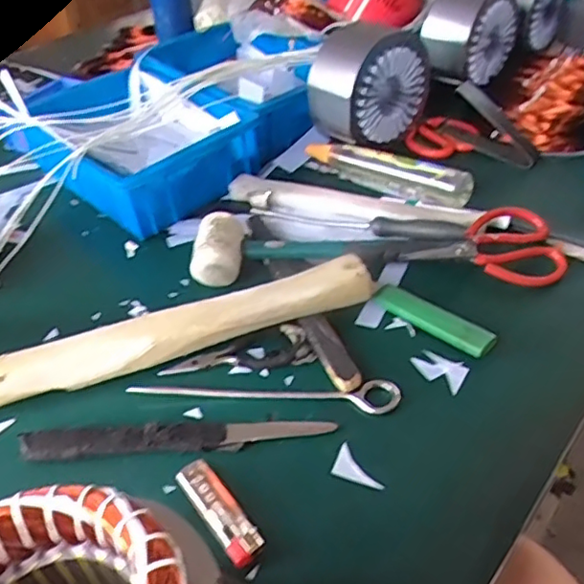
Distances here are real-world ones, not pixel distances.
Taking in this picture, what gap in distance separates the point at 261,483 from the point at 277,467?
0.057 ft

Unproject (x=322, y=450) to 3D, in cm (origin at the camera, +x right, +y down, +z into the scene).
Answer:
(2.3, 12.0, 46.2)

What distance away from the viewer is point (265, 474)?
0.449 metres

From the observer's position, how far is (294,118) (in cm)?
75.9

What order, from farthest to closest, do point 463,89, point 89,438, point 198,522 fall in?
point 463,89
point 89,438
point 198,522

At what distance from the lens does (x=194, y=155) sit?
0.683m

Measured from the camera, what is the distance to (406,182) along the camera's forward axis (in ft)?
2.265

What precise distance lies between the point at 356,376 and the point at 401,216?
0.747 feet

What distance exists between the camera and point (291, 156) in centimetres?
77.9

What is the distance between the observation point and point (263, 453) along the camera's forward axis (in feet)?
1.519

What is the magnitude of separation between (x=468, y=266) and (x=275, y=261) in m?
0.188

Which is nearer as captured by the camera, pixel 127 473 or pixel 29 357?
pixel 127 473

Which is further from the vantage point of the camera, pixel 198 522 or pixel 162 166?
pixel 162 166

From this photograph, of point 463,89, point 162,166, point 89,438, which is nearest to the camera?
point 89,438

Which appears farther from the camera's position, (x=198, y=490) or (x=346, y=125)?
(x=346, y=125)

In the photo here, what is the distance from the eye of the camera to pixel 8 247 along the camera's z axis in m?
0.670

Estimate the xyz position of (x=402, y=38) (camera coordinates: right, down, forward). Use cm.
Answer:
(12.8, -29.3, 70.4)

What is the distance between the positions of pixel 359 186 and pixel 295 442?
367mm

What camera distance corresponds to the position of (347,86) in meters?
0.682

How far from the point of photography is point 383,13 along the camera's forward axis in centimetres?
83.4

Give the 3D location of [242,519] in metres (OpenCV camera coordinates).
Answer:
(-0.034, 0.156, 0.417)

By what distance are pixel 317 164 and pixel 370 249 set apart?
0.213m

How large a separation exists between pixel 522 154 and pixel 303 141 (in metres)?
0.266
